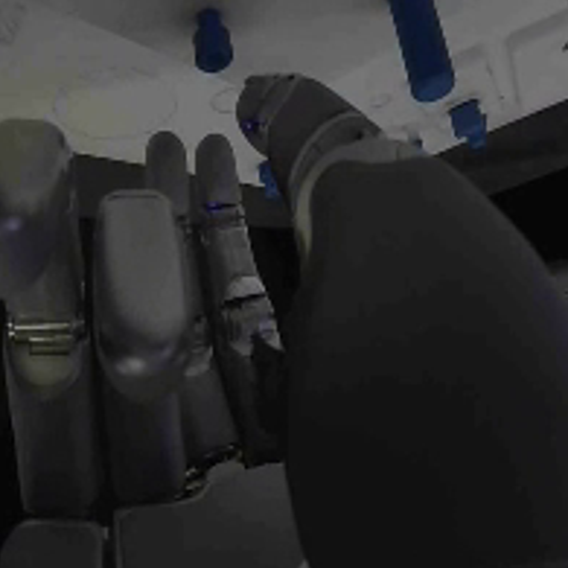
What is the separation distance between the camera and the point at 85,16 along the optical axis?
0.10 m

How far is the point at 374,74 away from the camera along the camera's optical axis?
20.0 cm

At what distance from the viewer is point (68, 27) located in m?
0.12

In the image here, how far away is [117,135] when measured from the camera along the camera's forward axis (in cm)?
20.5

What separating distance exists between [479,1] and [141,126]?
18.5cm

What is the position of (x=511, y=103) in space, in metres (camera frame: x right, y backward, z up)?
(0.181, -0.264, 0.113)

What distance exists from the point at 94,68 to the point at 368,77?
0.14 metres

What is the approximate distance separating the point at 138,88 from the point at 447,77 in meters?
0.14

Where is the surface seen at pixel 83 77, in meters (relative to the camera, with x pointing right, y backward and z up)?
(-0.090, -0.149, 0.070)

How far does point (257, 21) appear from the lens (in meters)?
0.13

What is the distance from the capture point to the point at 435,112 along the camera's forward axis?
25.3 centimetres

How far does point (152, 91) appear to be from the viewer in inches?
6.90

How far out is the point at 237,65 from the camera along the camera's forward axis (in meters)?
0.15

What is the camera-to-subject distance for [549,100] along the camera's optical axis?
0.27 meters

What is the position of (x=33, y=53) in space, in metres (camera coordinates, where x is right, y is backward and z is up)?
(-0.101, -0.126, 0.070)
